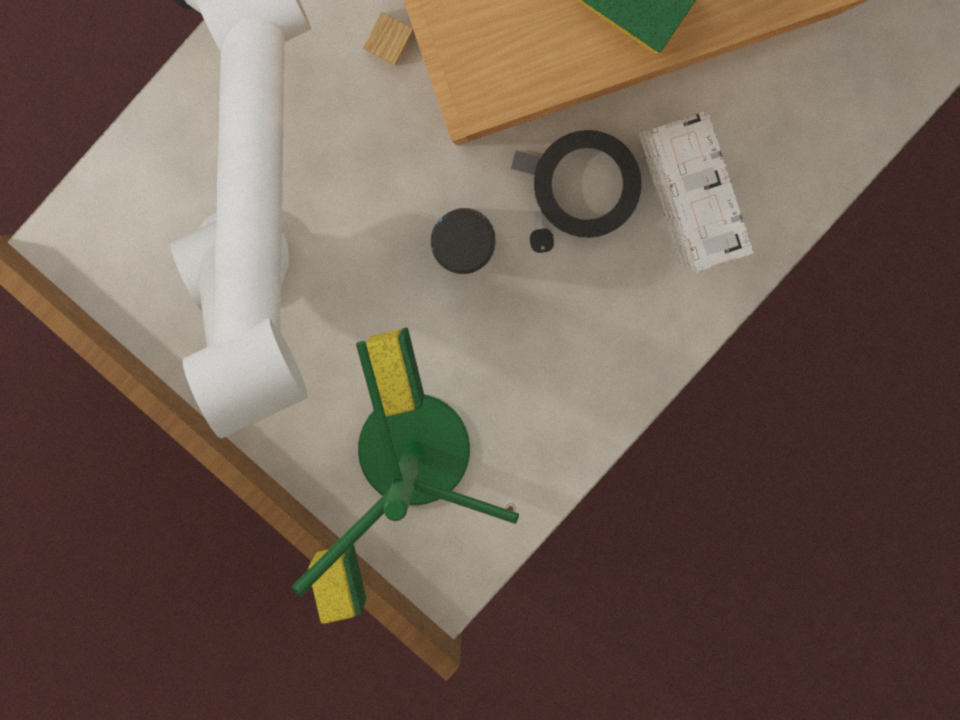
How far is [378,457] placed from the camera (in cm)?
251.4

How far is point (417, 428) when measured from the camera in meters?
2.51

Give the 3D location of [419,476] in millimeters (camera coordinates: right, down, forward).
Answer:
(-65, 125, 2515)

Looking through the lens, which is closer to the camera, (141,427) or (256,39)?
(256,39)

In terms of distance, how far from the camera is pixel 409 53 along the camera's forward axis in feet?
8.18

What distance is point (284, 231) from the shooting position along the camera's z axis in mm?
2505

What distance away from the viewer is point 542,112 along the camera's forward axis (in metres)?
2.48

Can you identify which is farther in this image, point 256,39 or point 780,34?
point 780,34

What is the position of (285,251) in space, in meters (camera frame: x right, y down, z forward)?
(-0.205, -0.114, 2.478)

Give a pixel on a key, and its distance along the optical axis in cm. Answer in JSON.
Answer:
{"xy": [541, 236], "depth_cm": 250.5}

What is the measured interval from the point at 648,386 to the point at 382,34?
0.47m

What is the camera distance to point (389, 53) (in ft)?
8.10

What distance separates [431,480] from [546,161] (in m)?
0.36

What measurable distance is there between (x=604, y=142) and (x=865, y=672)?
3.699 ft

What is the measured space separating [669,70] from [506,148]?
0.19 metres

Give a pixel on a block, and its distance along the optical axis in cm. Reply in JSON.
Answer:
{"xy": [388, 38], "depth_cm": 246.9}

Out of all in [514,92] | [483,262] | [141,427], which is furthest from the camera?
[141,427]

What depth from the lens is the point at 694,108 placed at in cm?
249.7

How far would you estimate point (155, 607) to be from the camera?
3289mm
